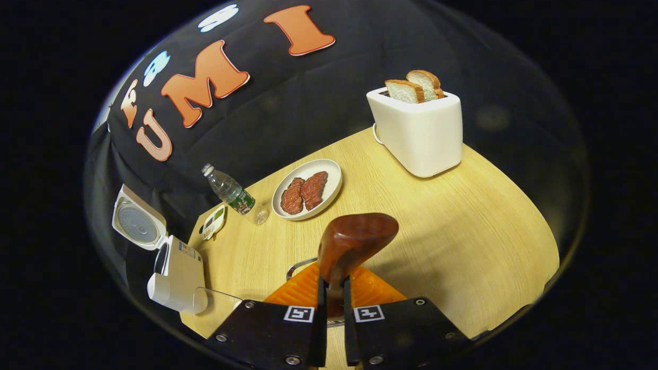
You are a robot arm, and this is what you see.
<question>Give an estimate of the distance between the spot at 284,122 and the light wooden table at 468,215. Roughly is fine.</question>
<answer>approx 64cm</answer>
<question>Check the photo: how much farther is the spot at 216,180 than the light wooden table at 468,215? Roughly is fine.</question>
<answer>The gap is 15cm.</answer>
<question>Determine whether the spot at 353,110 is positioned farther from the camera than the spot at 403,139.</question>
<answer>Yep</answer>
